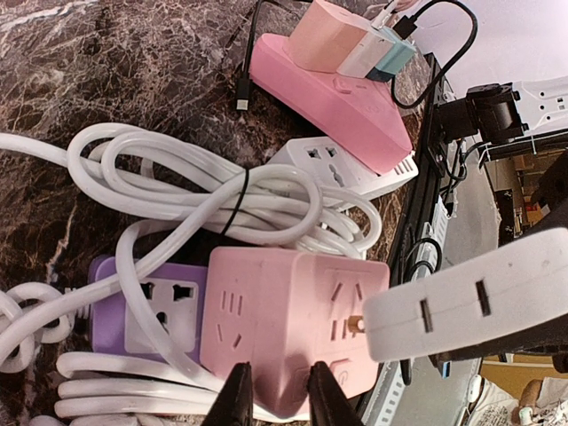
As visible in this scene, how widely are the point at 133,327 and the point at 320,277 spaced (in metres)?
0.080

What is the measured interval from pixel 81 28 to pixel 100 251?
13.0 centimetres

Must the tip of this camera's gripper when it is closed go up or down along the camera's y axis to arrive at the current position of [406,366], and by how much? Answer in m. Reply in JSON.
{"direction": "down", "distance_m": 0.116}

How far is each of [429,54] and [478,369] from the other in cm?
72.0

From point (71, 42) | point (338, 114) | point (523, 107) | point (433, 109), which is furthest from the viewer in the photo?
point (433, 109)

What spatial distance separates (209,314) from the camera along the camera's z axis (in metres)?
0.129

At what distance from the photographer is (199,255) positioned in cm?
16.2

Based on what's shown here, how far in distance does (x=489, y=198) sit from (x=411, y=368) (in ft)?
1.948

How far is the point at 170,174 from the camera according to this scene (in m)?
0.159

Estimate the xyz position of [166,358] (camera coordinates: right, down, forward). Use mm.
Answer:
(-41, 53, 99)

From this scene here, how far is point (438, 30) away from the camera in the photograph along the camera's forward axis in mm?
489

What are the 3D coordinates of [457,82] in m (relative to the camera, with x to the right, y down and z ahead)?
(0.411, -0.297, 0.562)

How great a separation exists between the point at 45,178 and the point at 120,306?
7.4 cm

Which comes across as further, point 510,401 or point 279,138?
point 510,401

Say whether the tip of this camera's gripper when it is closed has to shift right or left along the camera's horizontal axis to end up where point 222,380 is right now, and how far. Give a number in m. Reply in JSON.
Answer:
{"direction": "left", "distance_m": 0.025}

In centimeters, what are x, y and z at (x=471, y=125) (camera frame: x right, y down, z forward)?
(29.8, -13.5, 38.6)

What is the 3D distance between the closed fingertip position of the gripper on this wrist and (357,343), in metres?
0.035

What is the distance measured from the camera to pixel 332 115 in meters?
0.196

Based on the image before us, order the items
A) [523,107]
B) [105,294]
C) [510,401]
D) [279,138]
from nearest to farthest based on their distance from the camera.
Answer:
[105,294], [279,138], [523,107], [510,401]

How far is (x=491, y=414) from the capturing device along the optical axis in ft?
1.961

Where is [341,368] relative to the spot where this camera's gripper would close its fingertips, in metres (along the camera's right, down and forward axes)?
(0.022, 0.005, 0.012)

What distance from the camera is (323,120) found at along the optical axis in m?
0.201

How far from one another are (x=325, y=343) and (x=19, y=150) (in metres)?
0.152

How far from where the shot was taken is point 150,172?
0.151 m

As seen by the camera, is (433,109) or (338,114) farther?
(433,109)

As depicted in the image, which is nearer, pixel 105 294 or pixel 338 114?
pixel 105 294

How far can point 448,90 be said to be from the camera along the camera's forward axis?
1.775ft
